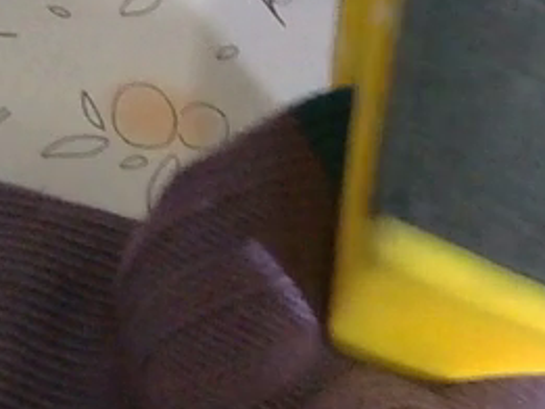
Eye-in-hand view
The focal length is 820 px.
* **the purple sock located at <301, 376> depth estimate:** 0.09m
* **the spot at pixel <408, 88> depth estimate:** 0.06m
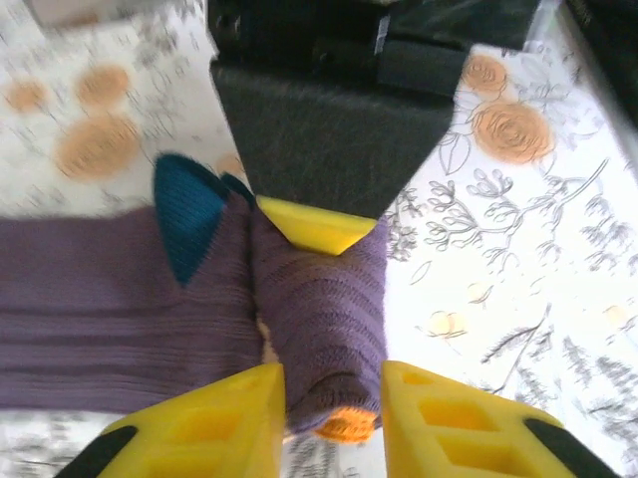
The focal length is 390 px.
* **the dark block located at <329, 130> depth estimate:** 0.09m
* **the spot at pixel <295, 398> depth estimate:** 0.10m
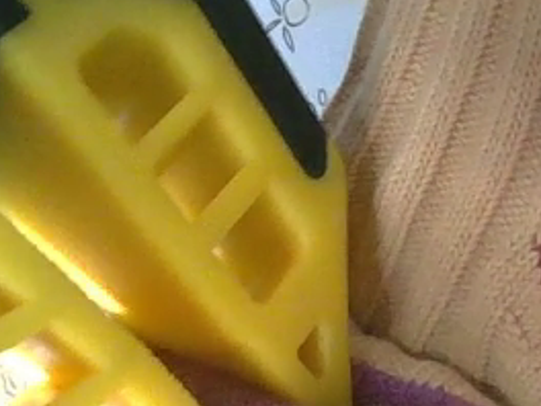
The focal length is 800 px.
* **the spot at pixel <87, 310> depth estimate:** 0.08m
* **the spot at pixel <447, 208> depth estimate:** 0.10m
